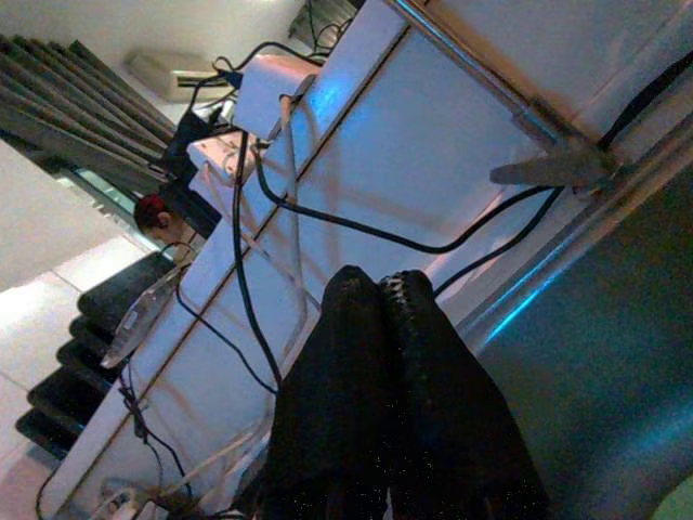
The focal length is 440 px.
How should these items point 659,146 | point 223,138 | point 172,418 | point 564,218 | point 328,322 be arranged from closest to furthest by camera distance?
point 328,322 < point 659,146 < point 564,218 < point 223,138 < point 172,418

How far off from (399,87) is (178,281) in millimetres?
313

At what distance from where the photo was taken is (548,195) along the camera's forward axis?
36.9 centimetres

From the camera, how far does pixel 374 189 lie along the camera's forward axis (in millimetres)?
394

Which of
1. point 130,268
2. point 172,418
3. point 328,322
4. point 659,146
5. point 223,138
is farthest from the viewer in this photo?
point 130,268

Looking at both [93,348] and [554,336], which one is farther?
[93,348]

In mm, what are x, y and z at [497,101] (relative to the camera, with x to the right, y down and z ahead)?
(120, -122, 344)

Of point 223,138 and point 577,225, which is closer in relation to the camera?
point 577,225

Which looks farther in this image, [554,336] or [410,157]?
[410,157]

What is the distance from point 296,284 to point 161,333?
0.182m

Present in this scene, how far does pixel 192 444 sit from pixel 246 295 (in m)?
0.310

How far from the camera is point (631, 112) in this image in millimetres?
340

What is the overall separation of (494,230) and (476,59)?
0.148 metres

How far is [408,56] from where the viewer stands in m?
0.342

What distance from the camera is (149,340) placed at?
0.511m

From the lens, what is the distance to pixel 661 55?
33.2 centimetres

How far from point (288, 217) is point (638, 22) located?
12.83 inches

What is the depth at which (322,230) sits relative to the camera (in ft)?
1.385

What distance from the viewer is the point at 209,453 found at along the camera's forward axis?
58.9 cm

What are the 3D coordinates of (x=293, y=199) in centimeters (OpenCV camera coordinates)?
(-4.8, -5.0, 39.9)

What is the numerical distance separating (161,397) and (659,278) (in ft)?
1.816

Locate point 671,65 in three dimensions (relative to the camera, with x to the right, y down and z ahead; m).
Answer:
(0.243, -0.141, 0.322)

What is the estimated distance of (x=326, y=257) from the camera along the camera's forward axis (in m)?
0.434
